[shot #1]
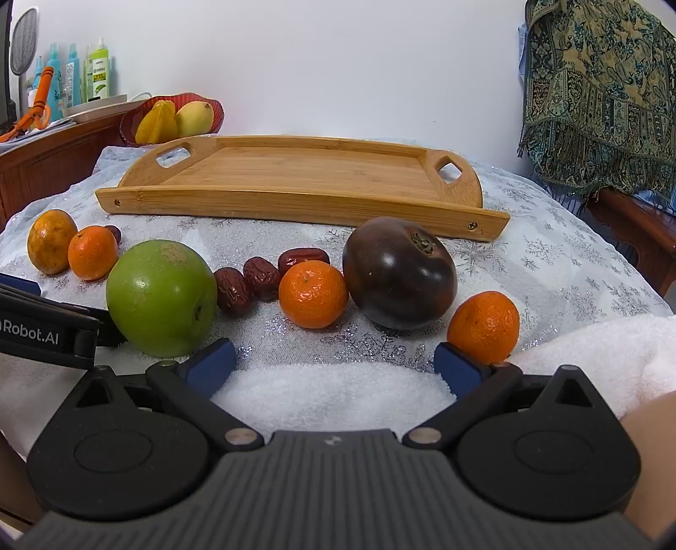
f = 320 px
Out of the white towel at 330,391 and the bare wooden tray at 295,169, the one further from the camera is the bare wooden tray.
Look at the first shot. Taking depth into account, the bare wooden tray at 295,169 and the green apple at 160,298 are 27 cm apart.
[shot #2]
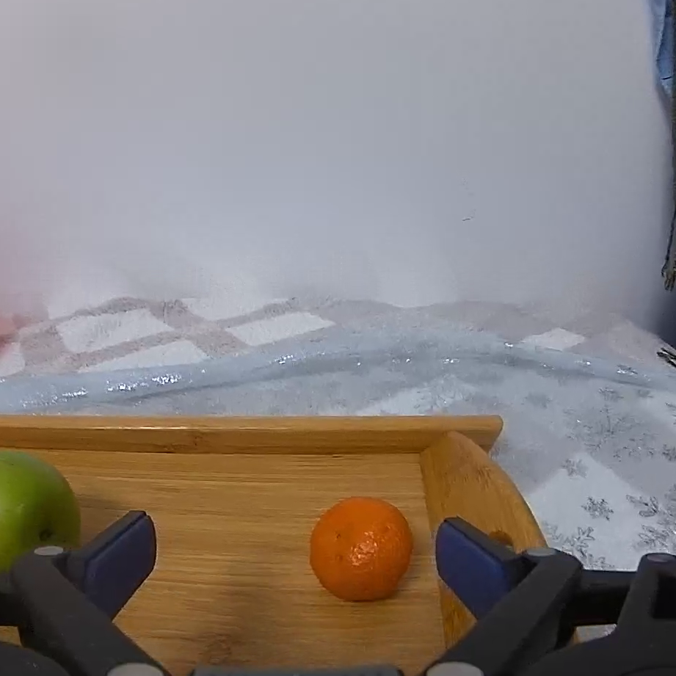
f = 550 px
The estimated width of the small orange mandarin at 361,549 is 4 cm.
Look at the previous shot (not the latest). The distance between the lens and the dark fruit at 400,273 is 15 cm.
